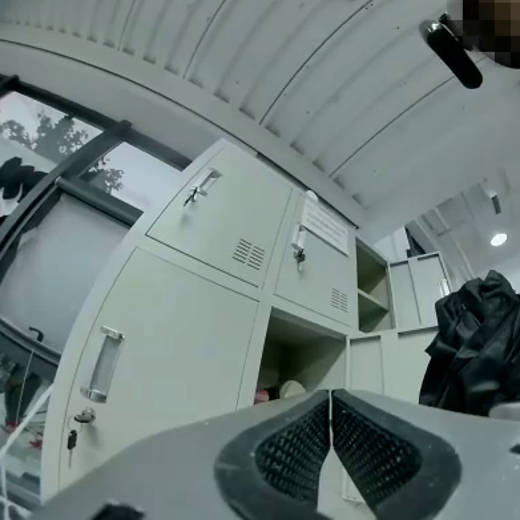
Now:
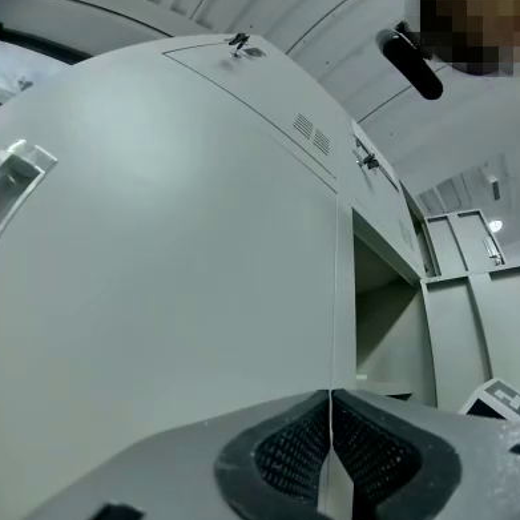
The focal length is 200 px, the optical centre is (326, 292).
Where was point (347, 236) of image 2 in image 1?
[263, 332]
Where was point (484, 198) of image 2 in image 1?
[486, 213]
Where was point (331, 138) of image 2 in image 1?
[267, 247]
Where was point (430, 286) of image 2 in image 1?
[354, 342]
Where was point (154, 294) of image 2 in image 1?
[169, 378]
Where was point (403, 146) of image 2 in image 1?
[387, 182]
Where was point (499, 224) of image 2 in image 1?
[503, 237]
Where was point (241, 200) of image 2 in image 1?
[197, 334]
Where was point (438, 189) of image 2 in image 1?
[438, 209]
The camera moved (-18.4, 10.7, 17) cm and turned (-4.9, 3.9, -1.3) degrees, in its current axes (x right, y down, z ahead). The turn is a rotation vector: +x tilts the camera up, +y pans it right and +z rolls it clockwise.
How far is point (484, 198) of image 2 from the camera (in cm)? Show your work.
Same point in image 1: (486, 213)
Lens distortion: too large to triangulate
Depth by eye ≈ 409.3 cm
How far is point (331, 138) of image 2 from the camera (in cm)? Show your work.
Same point in image 1: (267, 247)
Lens distortion: too large to triangulate
Depth by eye ≈ 29.9 cm
